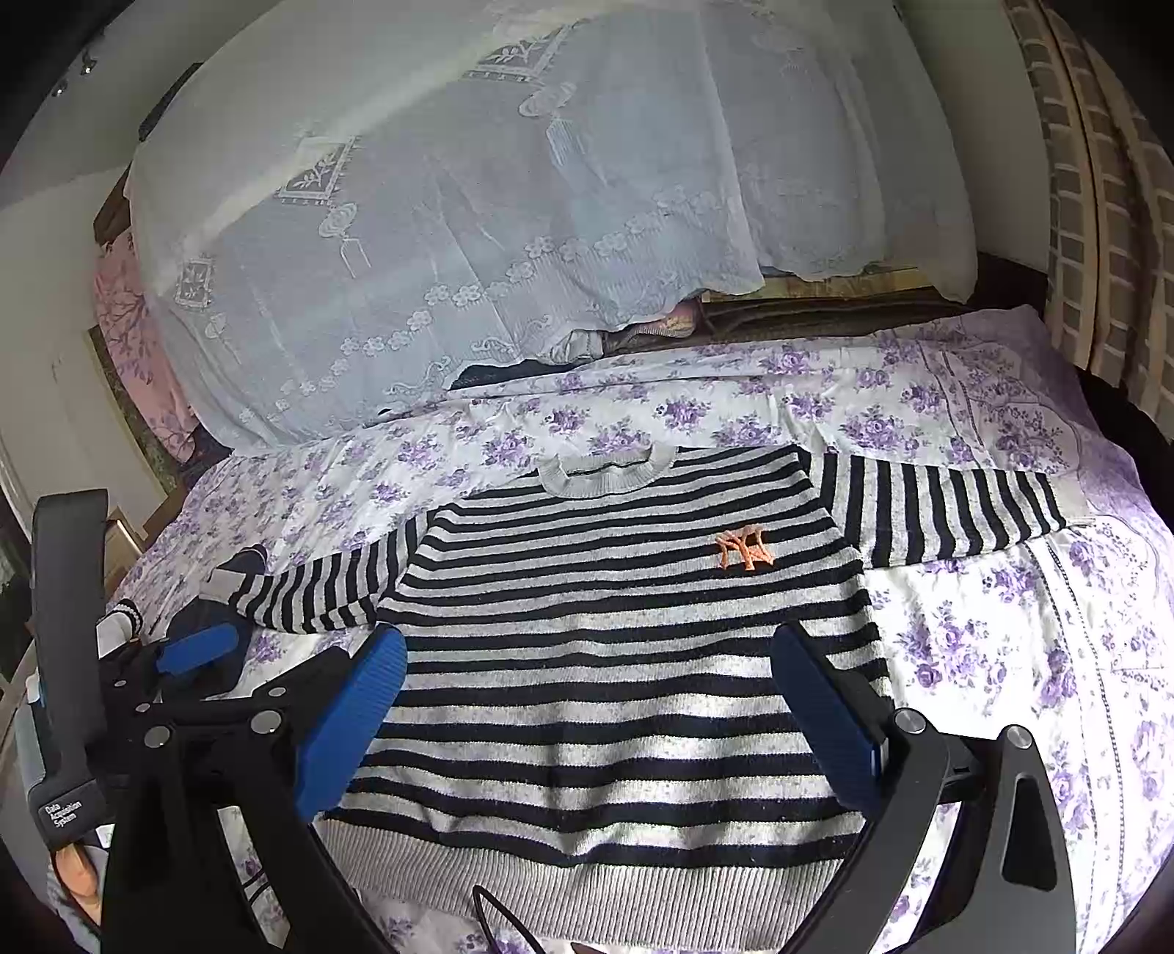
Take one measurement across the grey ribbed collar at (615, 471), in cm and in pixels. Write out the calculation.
Physical size ≈ 15.2 cm
Edges: (541, 481), (671, 464)
Apparent size = √((671 - 541)² + (481 - 464)²) = 131 px
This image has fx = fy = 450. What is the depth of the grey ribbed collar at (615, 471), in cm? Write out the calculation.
Distance = focal length × physical size / apparent size = 450 × 15.2 / 131 = 52.2 cm
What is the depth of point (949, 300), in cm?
54.6
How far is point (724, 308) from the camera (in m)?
0.675
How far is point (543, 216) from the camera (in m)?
0.631
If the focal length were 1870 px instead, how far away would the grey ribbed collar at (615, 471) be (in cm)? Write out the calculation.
Distance = focal length × physical size / apparent size = 1870 × 15.2 / 131 = 217.0 cm
